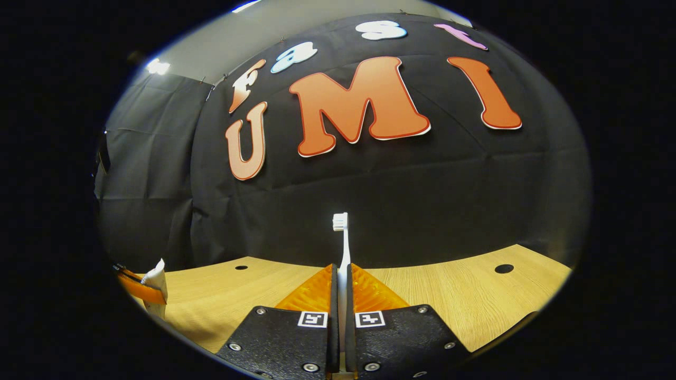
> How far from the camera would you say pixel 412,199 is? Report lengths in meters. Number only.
0.388
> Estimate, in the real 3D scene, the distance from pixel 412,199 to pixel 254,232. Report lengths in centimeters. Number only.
62.7
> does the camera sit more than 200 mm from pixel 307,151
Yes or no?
Yes
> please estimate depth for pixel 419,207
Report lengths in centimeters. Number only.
38.4
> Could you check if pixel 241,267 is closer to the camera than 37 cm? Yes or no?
No
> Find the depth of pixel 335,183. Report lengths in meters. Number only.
0.466
